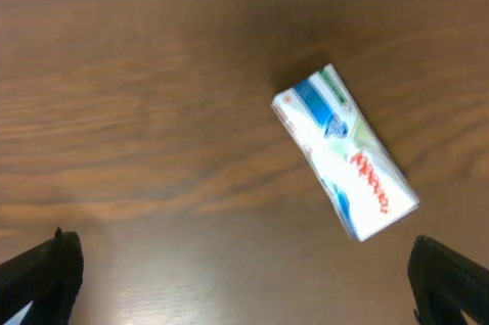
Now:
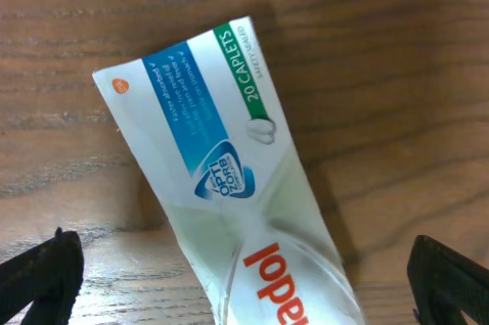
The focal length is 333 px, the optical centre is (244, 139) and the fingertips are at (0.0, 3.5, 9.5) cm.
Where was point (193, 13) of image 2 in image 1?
[295, 58]
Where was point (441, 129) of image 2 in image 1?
[432, 101]
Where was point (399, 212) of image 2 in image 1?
[420, 145]
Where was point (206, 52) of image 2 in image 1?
[317, 81]
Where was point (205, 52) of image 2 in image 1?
[316, 81]
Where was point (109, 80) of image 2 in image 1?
[282, 97]
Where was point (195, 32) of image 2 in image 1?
[309, 72]
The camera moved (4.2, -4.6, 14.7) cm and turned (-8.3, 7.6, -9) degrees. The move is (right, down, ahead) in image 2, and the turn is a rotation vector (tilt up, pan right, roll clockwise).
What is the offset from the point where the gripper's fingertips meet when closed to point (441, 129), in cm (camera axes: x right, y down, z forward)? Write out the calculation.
Match in image 1: (432, 101)
Lens distortion: small
Corrected for the turn = (432, 101) rotated by (8.3, -7.6, 9) degrees = (388, 81)
Parallax in x = 388 - 441 = -53 px
Pixels from centre = 388 - 244 = 144 px
Depth = (focal length * move right - pixels from centre * move ahead) / parallax = (333 * 4.2 - 144 * 14.7) / (-53) = (1398.6 - 2116.8) / (-53) = -718.2 / (-53) = 13.6 cm
Right of the camera = (x - centre x) * depth / focal length = (441 - 244) * 13.6 / 333 = 8.0 cm
Down from the camera = (y - centre y) * depth / focal length = (129 - 139) * 13.6 / 333 = -0.4 cm
Offset = (right, down, depth) - fingertips = (8.0, -0.4, 13.6) - (0.0, 3.5, 9.5) = (8.0, -3.9, 4.1) cm
Between the fingers? no
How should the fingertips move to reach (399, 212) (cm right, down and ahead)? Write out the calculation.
Match in image 1: (420, 145)
Lens distortion: small
Corrected for the turn = (420, 145) rotated by (8.3, -7.6, 9) degrees = (368, 120)
Parallax in y = 120 - 212 = -92 px
Pixels from centre = 120 - 139 = -19 px
Depth = (focal length * move down - pixels from centre * move ahead) / parallax = (333 * (-4.6) - (-19) * 14.7) / (-92) = (-1531.8 - (-279.3)) / (-92) = -1252.5 / (-92) = 13.6 cm
Right of the camera = (x - centre x) * depth / focal length = (399 - 244) * 13.6 / 333 = 6.3 cm
Down from the camera = (y - centre y) * depth / focal length = (212 - 139) * 13.6 / 333 = 3.0 cm
Offset = (right, down, depth) - fingertips = (6.3, 3.0, 13.6) - (0.0, 3.5, 9.5) = (6.3, -0.5, 4.1) cm
Between the fingers? no
